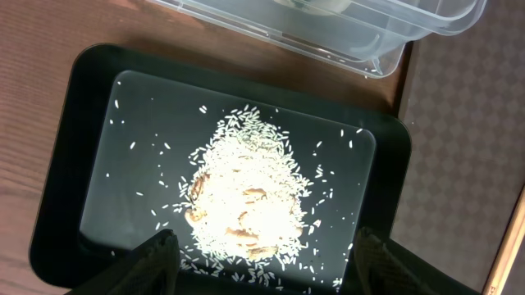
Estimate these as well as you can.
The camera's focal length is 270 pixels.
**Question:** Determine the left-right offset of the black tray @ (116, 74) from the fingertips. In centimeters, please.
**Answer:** left by 12.9 centimeters

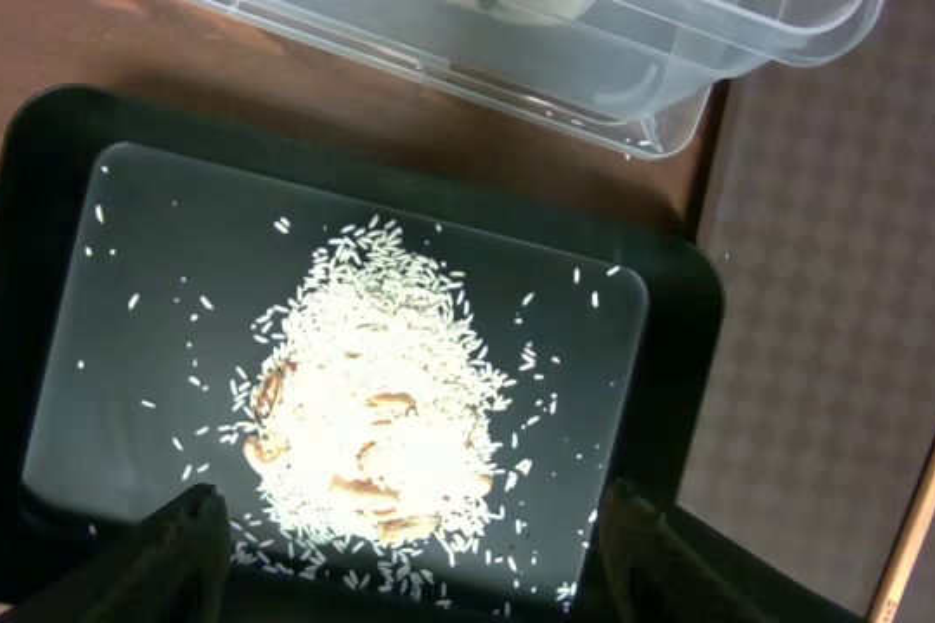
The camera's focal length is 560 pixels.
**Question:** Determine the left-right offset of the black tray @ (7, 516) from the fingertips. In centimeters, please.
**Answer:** left by 16.5 centimeters

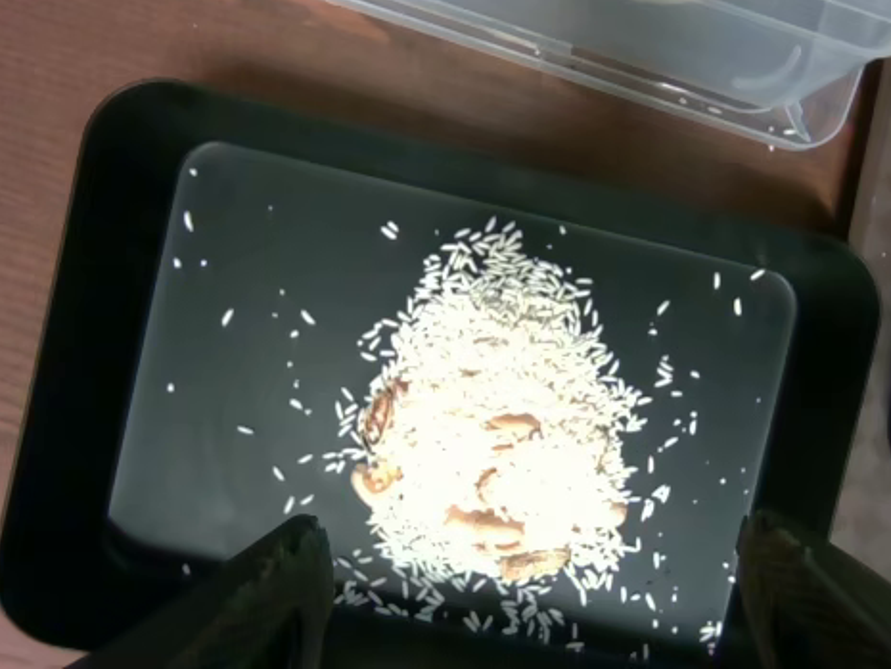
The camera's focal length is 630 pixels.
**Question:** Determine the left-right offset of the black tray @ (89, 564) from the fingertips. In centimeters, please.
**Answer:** left by 16.3 centimeters

